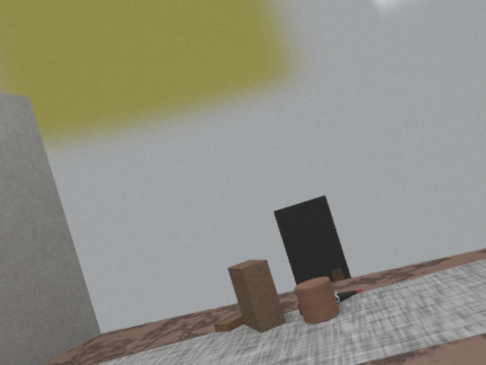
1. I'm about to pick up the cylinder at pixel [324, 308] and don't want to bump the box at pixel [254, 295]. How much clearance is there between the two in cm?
2.9 cm
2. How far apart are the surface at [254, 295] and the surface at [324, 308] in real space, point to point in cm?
9.3 cm
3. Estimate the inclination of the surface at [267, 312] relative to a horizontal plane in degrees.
90 degrees
